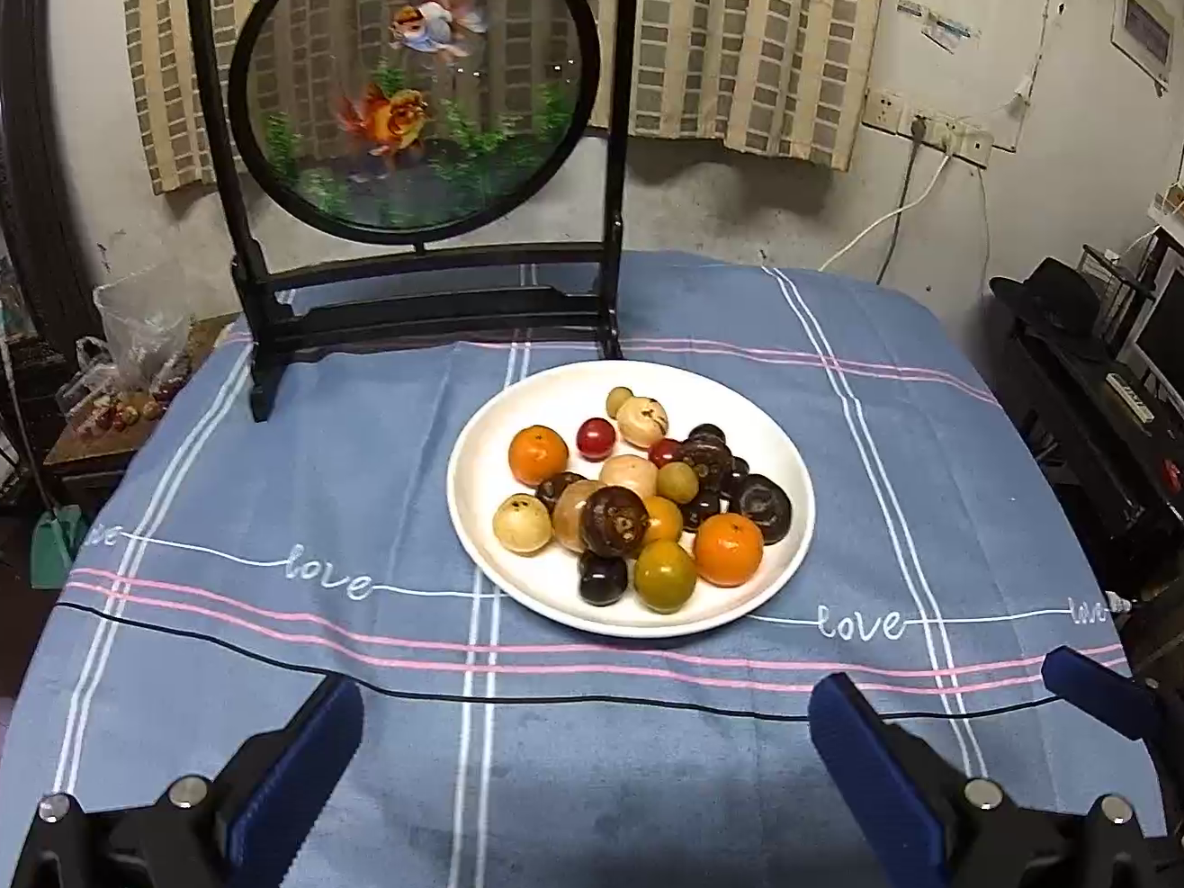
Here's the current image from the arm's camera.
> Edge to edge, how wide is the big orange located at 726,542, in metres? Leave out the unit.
0.043
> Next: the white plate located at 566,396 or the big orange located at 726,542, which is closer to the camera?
big orange
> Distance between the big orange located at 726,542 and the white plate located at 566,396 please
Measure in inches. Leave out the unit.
7.6
